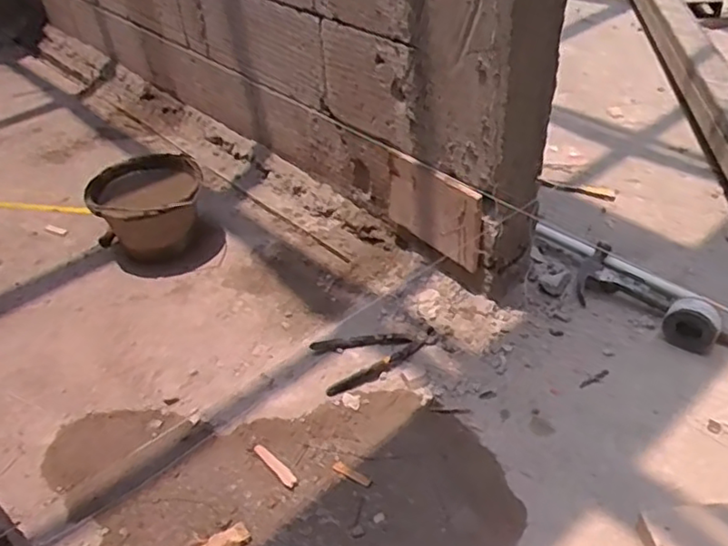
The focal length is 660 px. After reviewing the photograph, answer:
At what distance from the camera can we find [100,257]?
4.830 ft

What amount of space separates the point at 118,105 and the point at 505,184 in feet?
4.848

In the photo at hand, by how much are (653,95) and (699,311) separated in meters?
0.991

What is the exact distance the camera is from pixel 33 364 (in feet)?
3.871

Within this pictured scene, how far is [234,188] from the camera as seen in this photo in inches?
63.54

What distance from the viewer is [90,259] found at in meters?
1.466

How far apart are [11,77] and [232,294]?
1.500 meters

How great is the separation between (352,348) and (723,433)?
1.899ft

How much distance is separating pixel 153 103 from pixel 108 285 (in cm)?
79.1

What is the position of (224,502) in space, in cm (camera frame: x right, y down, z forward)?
(-19.9, 32.8, 93.9)

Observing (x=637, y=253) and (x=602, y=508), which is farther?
(x=637, y=253)

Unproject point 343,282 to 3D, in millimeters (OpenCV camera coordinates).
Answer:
(-41, 19, 1306)

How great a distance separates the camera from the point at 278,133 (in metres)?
1.524

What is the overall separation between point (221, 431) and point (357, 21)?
28.96 inches

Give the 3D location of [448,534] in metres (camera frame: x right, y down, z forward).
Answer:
(0.114, 0.351, 0.881)

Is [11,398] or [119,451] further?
[11,398]

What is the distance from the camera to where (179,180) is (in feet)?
4.693

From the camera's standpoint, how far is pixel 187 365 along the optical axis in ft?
3.818

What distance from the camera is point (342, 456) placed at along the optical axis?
0.982 meters

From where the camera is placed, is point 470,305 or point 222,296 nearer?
point 470,305

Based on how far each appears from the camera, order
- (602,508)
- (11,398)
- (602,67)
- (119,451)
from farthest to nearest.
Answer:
(602,67), (11,398), (119,451), (602,508)

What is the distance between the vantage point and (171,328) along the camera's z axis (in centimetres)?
123.0

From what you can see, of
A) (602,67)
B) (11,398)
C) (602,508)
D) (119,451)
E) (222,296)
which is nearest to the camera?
(602,508)
